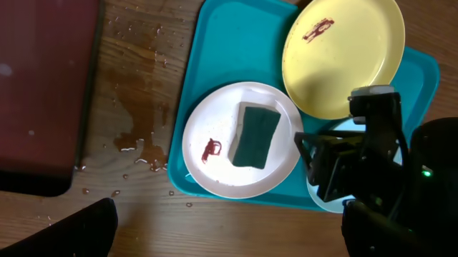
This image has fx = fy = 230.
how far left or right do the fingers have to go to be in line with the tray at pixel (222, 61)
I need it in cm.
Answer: Left: 1.1 centimeters
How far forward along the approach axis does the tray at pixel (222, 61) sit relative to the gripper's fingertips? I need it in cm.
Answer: Around 26.4 centimeters
